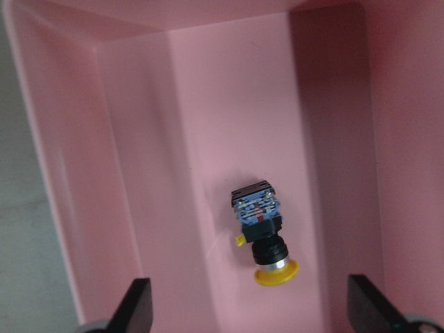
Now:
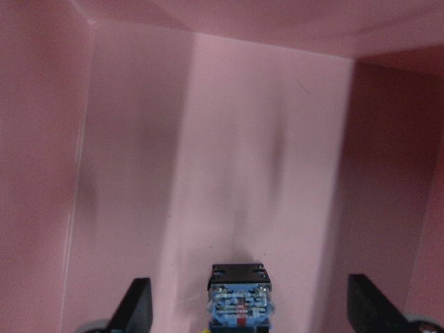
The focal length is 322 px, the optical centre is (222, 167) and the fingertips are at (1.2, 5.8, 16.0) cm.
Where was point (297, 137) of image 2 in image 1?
[262, 83]
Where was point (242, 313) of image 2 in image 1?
[259, 212]
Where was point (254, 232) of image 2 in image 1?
[253, 160]
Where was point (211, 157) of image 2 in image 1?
[206, 118]
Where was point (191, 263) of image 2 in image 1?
[216, 196]
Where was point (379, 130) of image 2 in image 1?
[320, 58]
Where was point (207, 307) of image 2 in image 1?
[235, 217]
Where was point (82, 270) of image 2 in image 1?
[143, 225]
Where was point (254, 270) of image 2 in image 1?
[260, 184]
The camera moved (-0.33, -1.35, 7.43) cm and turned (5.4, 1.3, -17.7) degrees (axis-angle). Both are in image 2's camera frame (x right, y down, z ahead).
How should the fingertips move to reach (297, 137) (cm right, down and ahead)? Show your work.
Same point in image 1: (262, 83)
Lens distortion: small
With the camera's turn undone = (262, 83) rotated by (-5.4, -1.3, 17.7) degrees = (273, 129)
Shift in x = 273 - 297 = -24 px
Pixels from centre = 273 - 222 = 51 px
Depth = (focal length · move right - pixels from centre · move ahead) / shift = (322 · (-0.33) - 51 · 7.43) / (-24) = (-106.26 - 378.93) / (-24) = -485.19 / (-24) = 20.2 cm
Right of the camera = (x - centre x) · depth / focal length = (297 - 222) · 20.2 / 322 = 4.7 cm
Down from the camera = (y - centre y) · depth / focal length = (137 - 167) · 20.2 / 322 = -1.9 cm
From the fingertips = (right, down, depth) - fingertips = (4.7, -1.9, 20.2) - (1.2, 5.8, 16.0) = (3.5, -7.7, 4.2) cm
Between the fingers? no
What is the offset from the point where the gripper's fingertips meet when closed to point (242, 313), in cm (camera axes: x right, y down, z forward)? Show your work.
Same point in image 1: (259, 212)
Lens distortion: small
With the camera's turn undone = (259, 212) rotated by (-5.4, -1.3, 17.7) degrees = (232, 251)
Shift in y = 251 - 313 = -62 px
Pixels from centre = 251 - 167 = 84 px
Depth = (focal length · move down - pixels from centre · move ahead) / shift = (322 · (-1.35) - 84 · 7.43) / (-62) = (-434.7 - 624.12) / (-62) = -1058.82 / (-62) = 17.1 cm
Right of the camera = (x - centre x) · depth / focal length = (242 - 222) · 17.1 / 322 = 1.1 cm
Down from the camera = (y - centre y) · depth / focal length = (313 - 167) · 17.1 / 322 = 7.8 cm
From the fingertips = (right, down, depth) - fingertips = (1.1, 7.8, 17.1) - (1.2, 5.8, 16.0) = (-0.1, 2.0, 1.1) cm
Between the fingers? no
